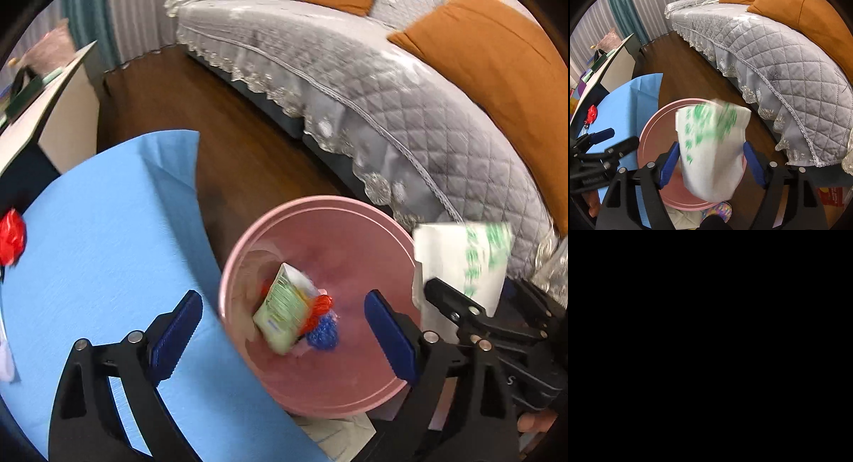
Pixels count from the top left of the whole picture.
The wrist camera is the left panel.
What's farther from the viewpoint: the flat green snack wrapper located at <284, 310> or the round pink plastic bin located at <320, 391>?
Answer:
The flat green snack wrapper.
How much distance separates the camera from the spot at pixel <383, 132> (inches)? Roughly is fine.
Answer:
13 in.
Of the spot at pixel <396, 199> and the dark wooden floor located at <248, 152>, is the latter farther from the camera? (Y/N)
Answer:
Y.
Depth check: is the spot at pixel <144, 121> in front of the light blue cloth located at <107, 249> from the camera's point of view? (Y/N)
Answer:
N.
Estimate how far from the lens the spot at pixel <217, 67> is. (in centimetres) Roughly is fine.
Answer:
71 cm.
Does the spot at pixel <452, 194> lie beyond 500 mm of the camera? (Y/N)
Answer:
N.
